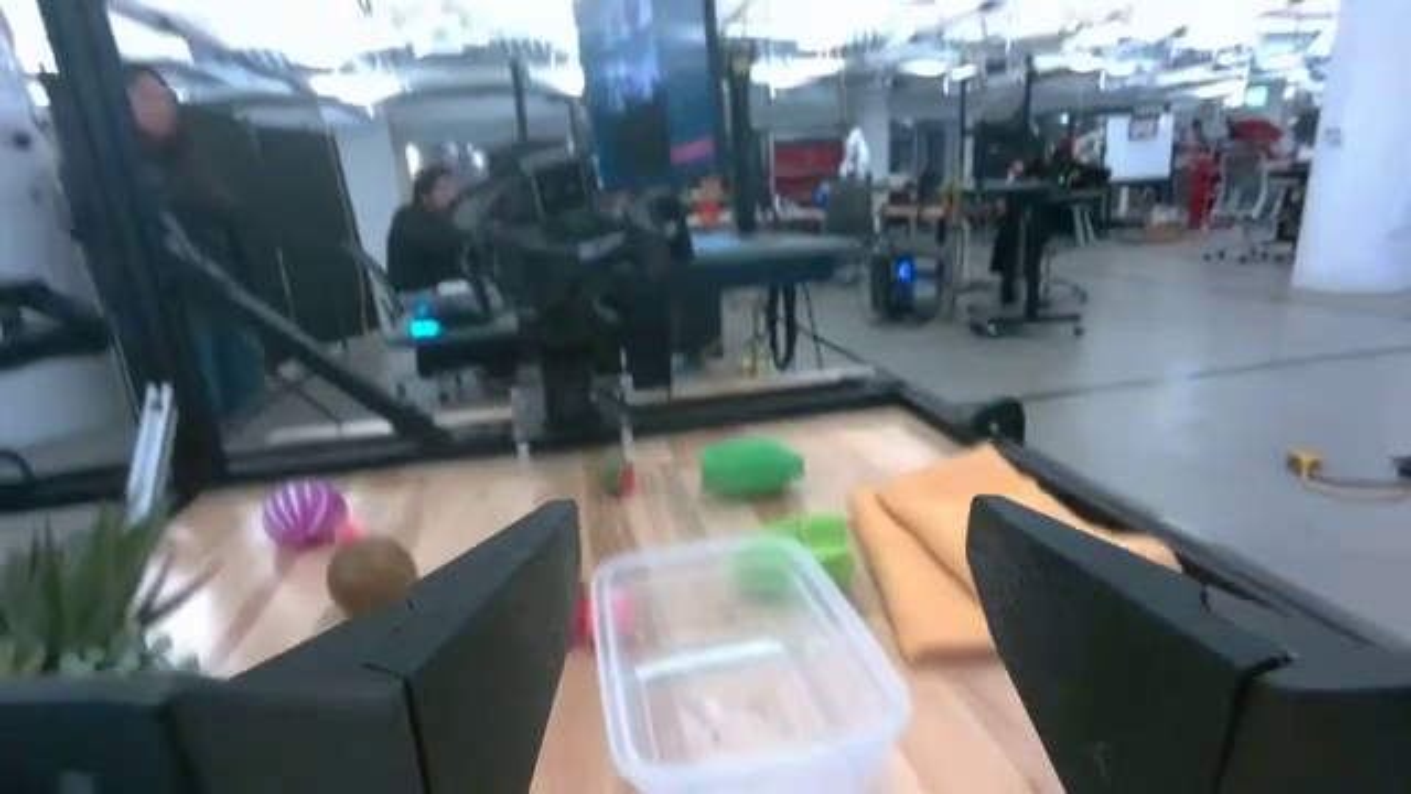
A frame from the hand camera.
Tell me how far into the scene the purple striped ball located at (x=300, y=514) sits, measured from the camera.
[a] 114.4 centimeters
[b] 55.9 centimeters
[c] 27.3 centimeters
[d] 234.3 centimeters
b

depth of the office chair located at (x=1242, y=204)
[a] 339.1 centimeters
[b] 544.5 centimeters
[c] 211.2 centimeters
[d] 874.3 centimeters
b

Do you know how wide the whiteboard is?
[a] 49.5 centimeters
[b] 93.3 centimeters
a

